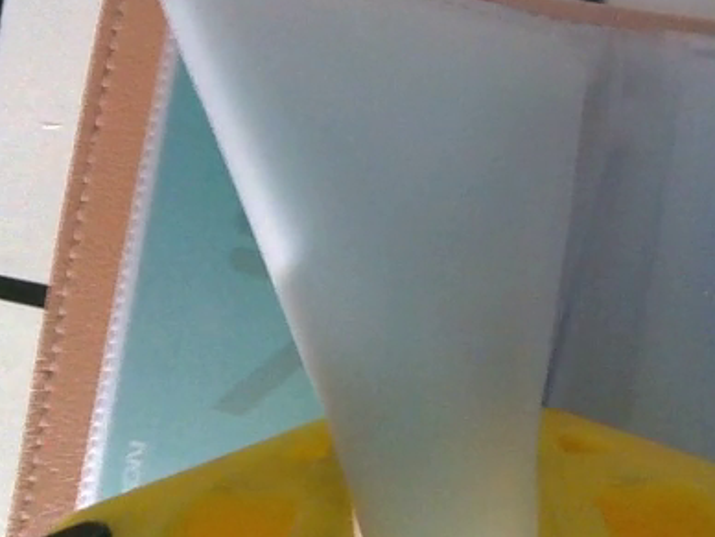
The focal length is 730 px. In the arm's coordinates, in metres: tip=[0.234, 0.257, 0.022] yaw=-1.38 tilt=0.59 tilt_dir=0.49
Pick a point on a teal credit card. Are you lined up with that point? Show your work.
Teal credit card: at (209, 320)
Where the gripper would land: (443, 448)
Offset right in the picture: about -0.037 m
Offset up in the picture: about 0.015 m
Picture right, in the arm's axes = (cos(yaw), sin(yaw)) = (cos(-1.38), sin(-1.38)) = (0.190, -0.982)
Picture up, in the arm's axes = (-sin(yaw), cos(yaw)) = (0.982, 0.190)
Move = offset right * picture right + offset up * picture up = -0.037 * (0.190, -0.982) + 0.015 * (0.982, 0.190) = (0.008, 0.039) m
Target = tip + move = (0.234, 0.257) + (0.008, 0.039) = (0.242, 0.296) m
Distance to move = sqrt(0.008^2 + 0.039^2) = 0.040 m
Lined up (within 0.02 m)? 0.040 >= 0.02, so no
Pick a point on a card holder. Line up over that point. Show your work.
Card holder: at (87, 285)
Where the gripper would land: (443, 448)
Offset right in the picture: about -0.058 m
Offset up in the picture: about 0.020 m
Picture right, in the arm's axes = (cos(yaw), sin(yaw)) = (cos(-1.38), sin(-1.38)) = (0.190, -0.982)
Picture up, in the arm's axes = (-sin(yaw), cos(yaw)) = (0.982, 0.190)
Move = offset right * picture right + offset up * picture up = -0.058 * (0.190, -0.982) + 0.020 * (0.982, 0.190) = (0.009, 0.061) m
Target = tip + move = (0.234, 0.257) + (0.009, 0.061) = (0.243, 0.318) m
Distance to move = sqrt(0.009^2 + 0.061^2) = 0.062 m
Lined up already (within 0.02 m)? 0.062 >= 0.02, so no
